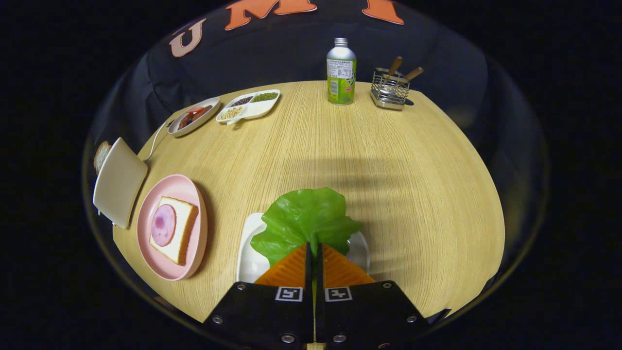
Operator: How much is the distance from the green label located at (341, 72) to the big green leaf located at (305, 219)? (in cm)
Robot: 29.6 centimetres
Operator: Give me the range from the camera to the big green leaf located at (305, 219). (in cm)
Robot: 15.1 centimetres
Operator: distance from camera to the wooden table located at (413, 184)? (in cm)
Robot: 19.2 centimetres
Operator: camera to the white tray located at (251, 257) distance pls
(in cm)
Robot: 14.9 centimetres
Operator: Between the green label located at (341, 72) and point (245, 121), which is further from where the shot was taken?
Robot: Point (245, 121)
